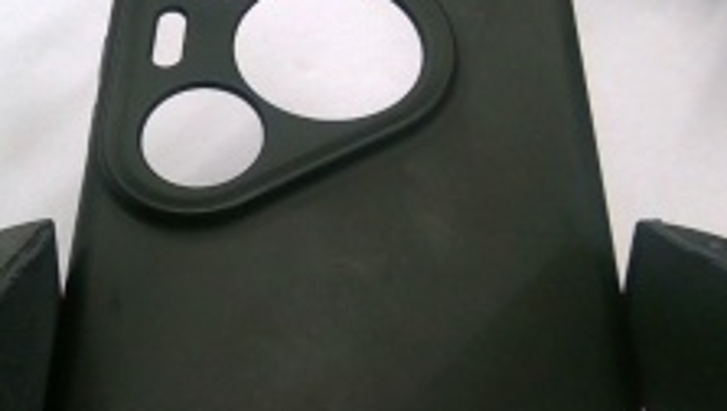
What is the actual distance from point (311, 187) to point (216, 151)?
107 mm

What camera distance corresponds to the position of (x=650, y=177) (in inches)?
9.42

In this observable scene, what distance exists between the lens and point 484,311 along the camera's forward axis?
0.086 meters

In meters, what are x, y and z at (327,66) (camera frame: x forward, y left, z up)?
(0.221, 0.012, 0.042)

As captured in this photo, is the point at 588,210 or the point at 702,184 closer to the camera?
the point at 588,210

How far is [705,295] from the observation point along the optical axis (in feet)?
0.272

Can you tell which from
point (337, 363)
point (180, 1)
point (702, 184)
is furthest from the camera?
point (702, 184)

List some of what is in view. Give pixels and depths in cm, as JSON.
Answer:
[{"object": "case", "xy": [343, 350], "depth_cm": 8.2}]

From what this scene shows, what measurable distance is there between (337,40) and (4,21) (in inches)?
3.91

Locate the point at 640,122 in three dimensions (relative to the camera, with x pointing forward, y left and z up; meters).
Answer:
(0.252, -0.091, 0.027)

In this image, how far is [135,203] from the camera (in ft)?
0.285

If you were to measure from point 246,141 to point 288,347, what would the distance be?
123 mm

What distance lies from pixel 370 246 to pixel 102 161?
37mm

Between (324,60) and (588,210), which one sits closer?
(588,210)

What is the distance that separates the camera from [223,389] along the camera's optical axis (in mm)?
78

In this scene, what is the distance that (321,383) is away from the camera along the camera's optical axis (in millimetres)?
80

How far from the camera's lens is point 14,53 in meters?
0.187

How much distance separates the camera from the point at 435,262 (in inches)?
3.48
